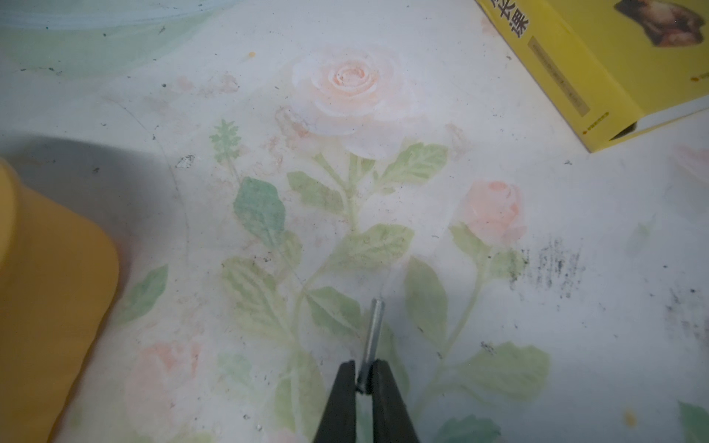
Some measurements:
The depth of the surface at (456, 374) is 14 centimetres.
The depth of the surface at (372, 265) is 16 centimetres.
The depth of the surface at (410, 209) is 17 centimetres.
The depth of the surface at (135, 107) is 19 centimetres.
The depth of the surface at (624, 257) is 17 centimetres.
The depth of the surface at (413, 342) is 15 centimetres.
